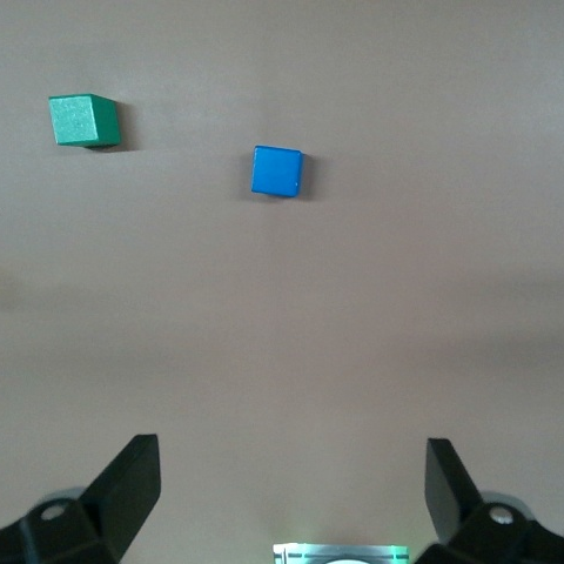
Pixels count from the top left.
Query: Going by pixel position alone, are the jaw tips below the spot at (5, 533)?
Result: no
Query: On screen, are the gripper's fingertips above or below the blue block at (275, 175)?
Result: below
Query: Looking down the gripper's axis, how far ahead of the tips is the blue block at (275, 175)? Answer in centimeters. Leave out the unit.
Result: 35.1
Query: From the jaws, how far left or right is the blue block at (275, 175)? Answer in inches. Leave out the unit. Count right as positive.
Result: -1.7
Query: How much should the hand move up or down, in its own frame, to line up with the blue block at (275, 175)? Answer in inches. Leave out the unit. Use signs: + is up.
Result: 5.4
